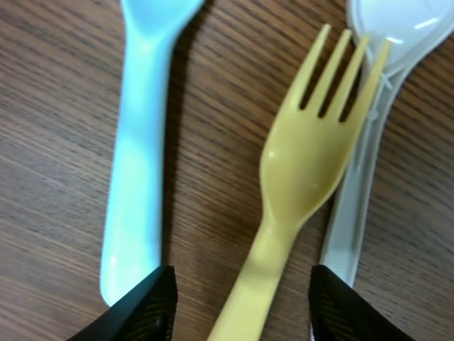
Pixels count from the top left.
Measured at the fingertips, my distance to the white spoon at (416, 23) is 8.9 cm.
